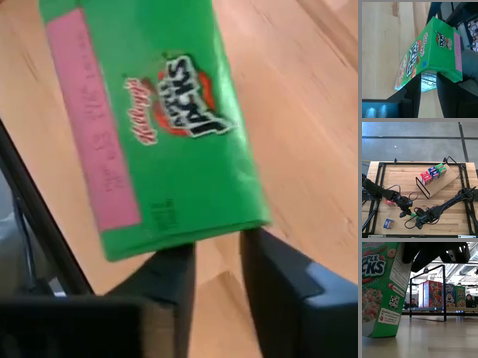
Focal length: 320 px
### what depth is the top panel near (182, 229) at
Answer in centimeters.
7.7 cm.

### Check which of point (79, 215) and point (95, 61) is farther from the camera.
Point (79, 215).

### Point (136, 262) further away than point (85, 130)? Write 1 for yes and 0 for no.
1

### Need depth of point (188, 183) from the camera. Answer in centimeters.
7.6 cm.

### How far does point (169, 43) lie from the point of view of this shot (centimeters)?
7.6 cm.

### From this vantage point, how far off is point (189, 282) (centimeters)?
7.8 cm.

